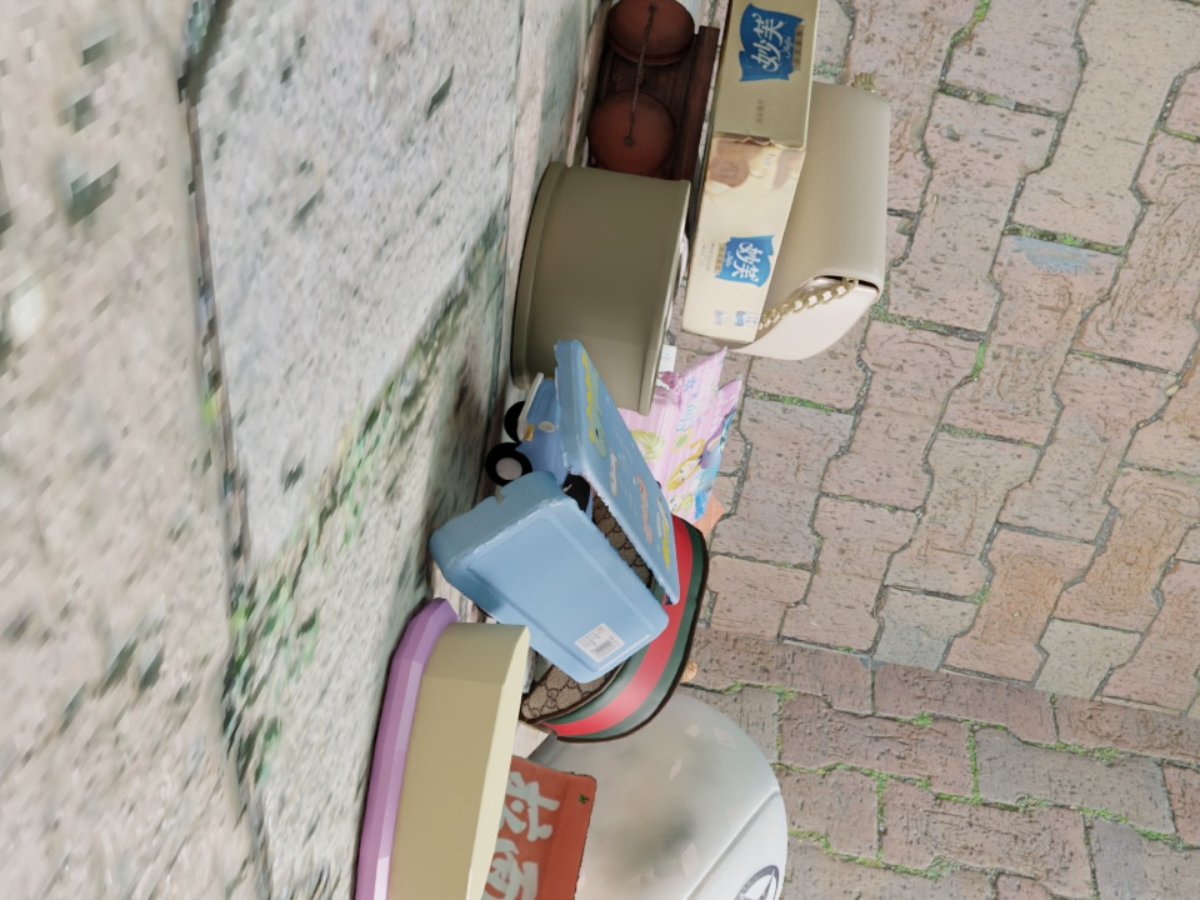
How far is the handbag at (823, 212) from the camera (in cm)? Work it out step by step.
Edge pixels: (881, 98), (778, 359)
Actual size ≈ 22.4 cm
Size in the image = √((881 − 778)² + (359 − 98)²) = 281 px
Focal length ≈ 1150 px
Distance = focal length × actual size / size in the image = 1150 × 22.4 / 281 = 91.7 cm
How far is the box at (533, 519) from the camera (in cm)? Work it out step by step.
Edge pixels: (596, 366), (451, 585)
Actual size ≈ 12.3 cm
Size in the image = √((596 − 451)² + (585 − 366)²) = 263 px
Distance = focal length × actual size / size in the image = 1150 × 12.3 / 263 = 53.8 cm
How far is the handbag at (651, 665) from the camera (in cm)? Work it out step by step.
Edge pixels: (674, 515), (590, 742)
Actual size ≈ 14.7 cm
Size in the image = √((674 − 590)² + (742 − 515)²) = 242 px
Distance = focal length × actual size / size in the image = 1150 × 14.7 / 242 = 69.9 cm
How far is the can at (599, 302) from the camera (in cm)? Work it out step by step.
Edge pixels: (656, 178), (621, 408)
Actual size ≈ 12.6 cm
Size in the image = √((656 − 621)² + (408 − 178)²) = 233 px
Distance = focal length × actual size / size in the image = 1150 × 12.6 / 233 = 62.2 cm
